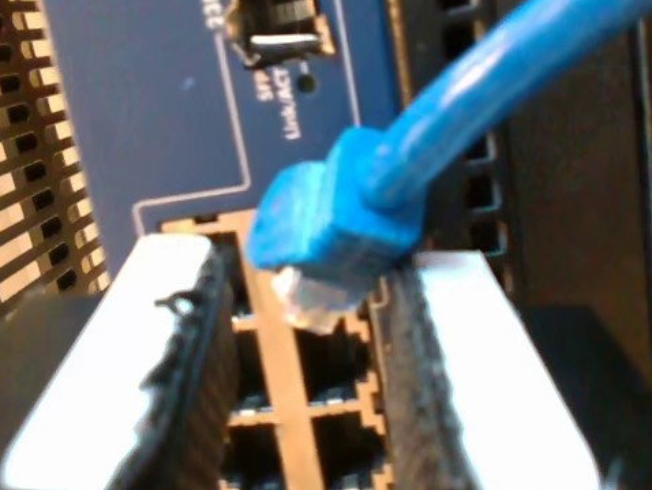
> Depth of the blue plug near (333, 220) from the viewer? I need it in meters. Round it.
0.09 meters
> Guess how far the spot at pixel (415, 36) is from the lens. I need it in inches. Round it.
4 inches
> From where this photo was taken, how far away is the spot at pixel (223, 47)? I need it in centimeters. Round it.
11 centimeters
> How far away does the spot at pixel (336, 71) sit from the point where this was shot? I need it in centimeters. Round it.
11 centimeters
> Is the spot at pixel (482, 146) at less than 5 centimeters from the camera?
no
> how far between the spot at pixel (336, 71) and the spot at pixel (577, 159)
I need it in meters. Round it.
0.03 meters
